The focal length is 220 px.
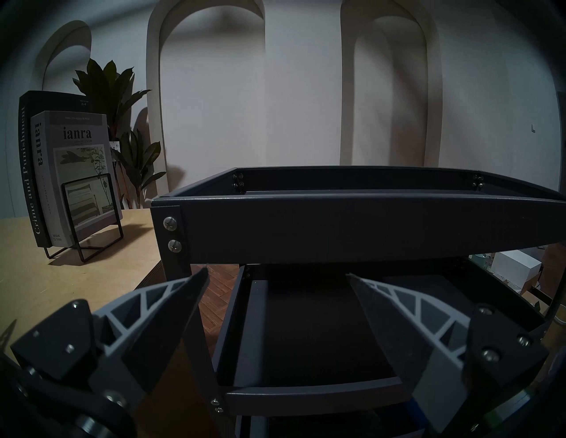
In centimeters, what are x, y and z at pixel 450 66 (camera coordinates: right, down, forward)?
(126.8, -114.4, 127.8)

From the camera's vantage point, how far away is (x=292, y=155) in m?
1.445

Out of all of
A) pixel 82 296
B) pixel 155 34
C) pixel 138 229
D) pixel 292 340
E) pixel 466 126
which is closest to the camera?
pixel 82 296

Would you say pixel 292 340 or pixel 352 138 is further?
pixel 352 138

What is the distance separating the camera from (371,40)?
4.577 feet

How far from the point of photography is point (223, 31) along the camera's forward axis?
133.7 cm

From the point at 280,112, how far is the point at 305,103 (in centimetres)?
17.3

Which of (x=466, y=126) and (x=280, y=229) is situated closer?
(x=280, y=229)

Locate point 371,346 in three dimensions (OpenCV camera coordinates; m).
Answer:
(0.167, 0.234, 0.368)

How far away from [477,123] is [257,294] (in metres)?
2.069

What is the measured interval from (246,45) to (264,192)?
1476mm

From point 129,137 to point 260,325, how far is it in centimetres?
154.3

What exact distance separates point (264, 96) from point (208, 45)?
55.8 centimetres

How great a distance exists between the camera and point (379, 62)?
1.446 m

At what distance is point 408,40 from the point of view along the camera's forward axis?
138.9 centimetres

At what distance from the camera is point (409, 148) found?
1640 millimetres

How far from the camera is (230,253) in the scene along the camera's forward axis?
0.183 metres

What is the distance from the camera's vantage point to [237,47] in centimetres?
137.9

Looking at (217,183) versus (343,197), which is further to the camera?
(217,183)

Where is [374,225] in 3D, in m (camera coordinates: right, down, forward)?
(0.079, 0.006, 0.176)

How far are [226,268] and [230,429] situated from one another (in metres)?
1.585

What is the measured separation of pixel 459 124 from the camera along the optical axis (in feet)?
4.607

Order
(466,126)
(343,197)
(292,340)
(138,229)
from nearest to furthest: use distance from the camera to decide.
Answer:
(343,197), (292,340), (138,229), (466,126)
